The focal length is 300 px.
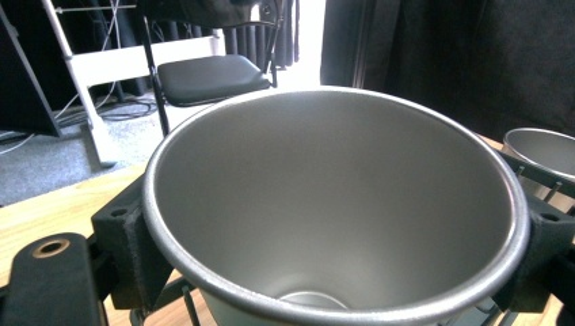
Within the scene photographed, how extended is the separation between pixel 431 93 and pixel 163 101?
109.2 centimetres

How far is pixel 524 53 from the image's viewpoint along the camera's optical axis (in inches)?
38.27

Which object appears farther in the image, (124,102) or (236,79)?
(124,102)

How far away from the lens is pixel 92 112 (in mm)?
1496

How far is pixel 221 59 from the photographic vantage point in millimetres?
1218

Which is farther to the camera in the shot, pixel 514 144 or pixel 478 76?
pixel 478 76

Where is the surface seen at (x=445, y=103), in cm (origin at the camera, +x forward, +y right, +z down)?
(124.5, 67.1, -25.3)

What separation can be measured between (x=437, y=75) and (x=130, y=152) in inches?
56.86

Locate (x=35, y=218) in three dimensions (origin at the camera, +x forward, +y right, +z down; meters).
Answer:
(0.280, -0.241, 0.052)

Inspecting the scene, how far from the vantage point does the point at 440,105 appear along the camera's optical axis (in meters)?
1.27

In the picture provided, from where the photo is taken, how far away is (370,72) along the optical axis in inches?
56.14

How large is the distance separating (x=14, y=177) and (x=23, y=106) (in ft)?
1.02

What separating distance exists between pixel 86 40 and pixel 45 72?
259 millimetres

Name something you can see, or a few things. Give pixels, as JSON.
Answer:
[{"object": "cup", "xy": [332, 204]}]

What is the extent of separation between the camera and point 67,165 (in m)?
1.35

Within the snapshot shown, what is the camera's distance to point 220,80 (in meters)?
1.01

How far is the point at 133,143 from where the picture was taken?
149.1 cm

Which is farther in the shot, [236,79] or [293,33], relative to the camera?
[293,33]
